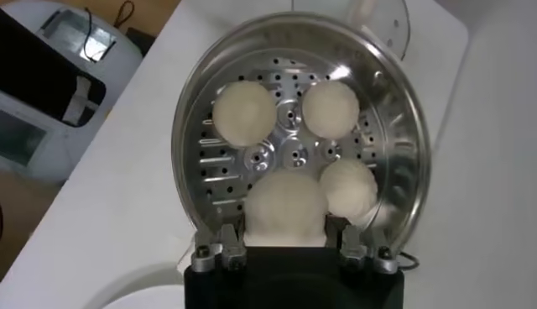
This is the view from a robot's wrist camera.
Input: More than 20 centimetres wide: is that true of the others? (Y/N)
Output: N
